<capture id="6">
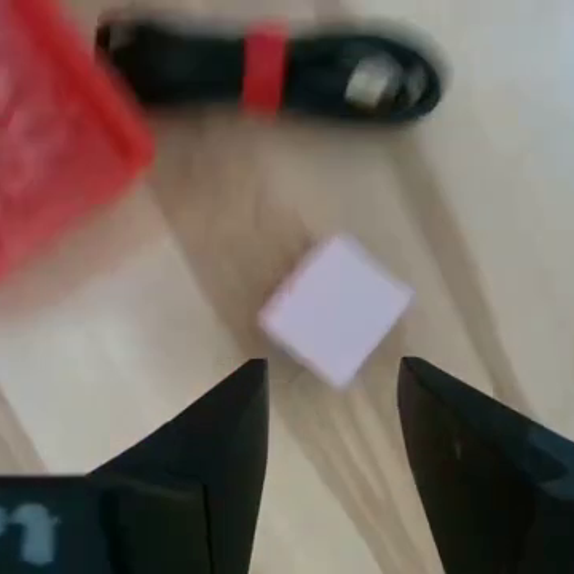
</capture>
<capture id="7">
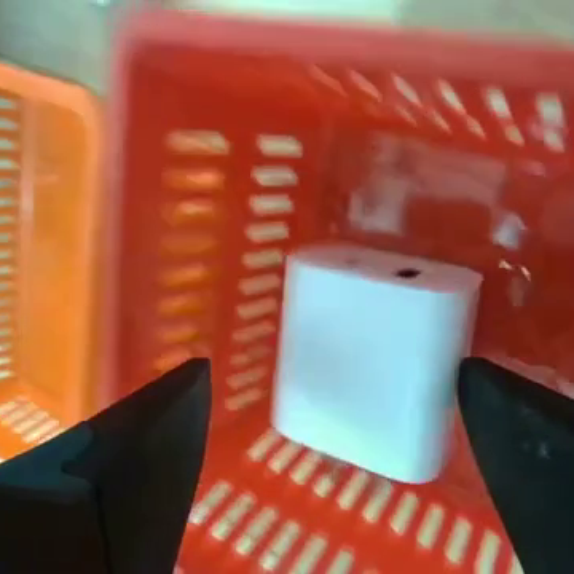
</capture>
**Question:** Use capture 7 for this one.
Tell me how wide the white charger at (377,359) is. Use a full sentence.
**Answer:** Edge to edge, the white charger at (377,359) spans 3.7 cm.

